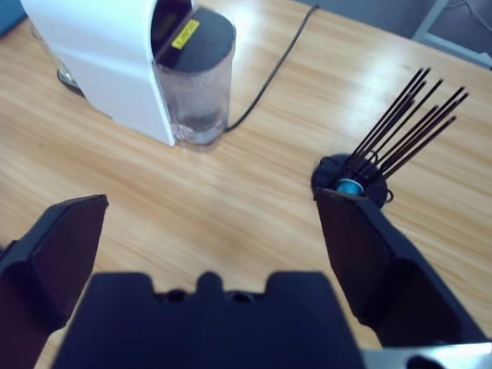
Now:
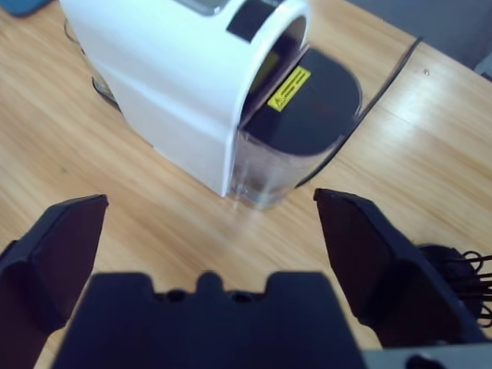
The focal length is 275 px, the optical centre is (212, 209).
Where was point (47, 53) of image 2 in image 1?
[19, 63]
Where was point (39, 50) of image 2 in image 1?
[12, 62]
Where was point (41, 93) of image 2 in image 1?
[17, 93]
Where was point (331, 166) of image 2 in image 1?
[256, 111]
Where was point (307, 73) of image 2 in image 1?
[197, 23]
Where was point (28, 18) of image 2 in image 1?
[1, 39]
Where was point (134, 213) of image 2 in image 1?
[102, 169]
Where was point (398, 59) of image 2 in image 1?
[299, 25]
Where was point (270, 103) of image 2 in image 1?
[173, 44]
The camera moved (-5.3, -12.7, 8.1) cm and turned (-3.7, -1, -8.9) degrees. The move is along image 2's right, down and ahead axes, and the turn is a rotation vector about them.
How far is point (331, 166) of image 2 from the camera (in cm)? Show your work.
Same point in image 1: (256, 111)
Lens distortion: small
Without the rotation = (256, 111) rotated by (3.7, 1, 8.9) degrees = (279, 99)
Parallax in y = 99 − 166 = -67 px
Pixels from centre = 99 − 209 = -110 px
Depth = (focal length × move down − pixels from centre × move ahead) / parallax = (275 × (-12.7) − (-110) × 8.1) / (-67) = (-3492.5 − (-891)) / (-67) = -2601.5 / (-67) = 38.8 cm
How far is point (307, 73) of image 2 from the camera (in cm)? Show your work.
Same point in image 1: (197, 23)
Lens distortion: small
Without the rotation = (197, 23) rotated by (3.7, 1, 8.9) degrees = (233, -4)
Parallax in y = -4 − 73 = -77 px
Pixels from centre = -4 − 209 = -213 px
Depth = (focal length × move down − pixels from centre × move ahead) / parallax = (275 × (-12.7) − (-213) × 8.1) / (-77) = (-3492.5 − (-1725.3)) / (-77) = -1767.2 / (-77) = 23.0 cm
